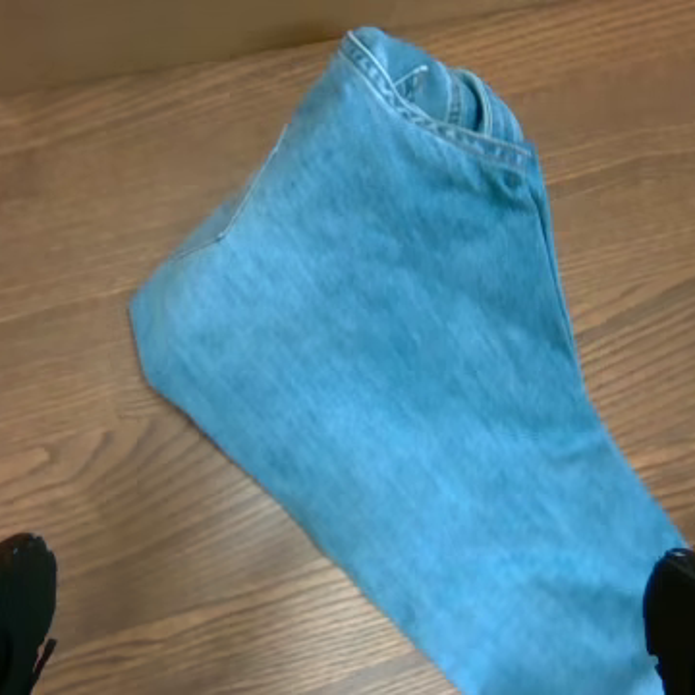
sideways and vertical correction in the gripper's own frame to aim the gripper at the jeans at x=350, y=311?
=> Left: 3 mm / down: 86 mm.
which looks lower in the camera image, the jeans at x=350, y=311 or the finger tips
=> The finger tips.
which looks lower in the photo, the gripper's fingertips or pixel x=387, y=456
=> The gripper's fingertips.
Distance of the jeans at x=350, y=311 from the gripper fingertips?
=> ~318 mm.
